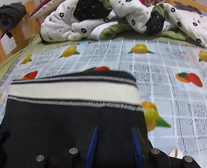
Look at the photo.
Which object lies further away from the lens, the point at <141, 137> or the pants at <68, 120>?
The pants at <68, 120>.
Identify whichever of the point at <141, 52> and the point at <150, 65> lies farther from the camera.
The point at <141, 52>.
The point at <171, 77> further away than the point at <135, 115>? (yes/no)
Yes.
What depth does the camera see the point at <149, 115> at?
Approximately 0.179 meters.
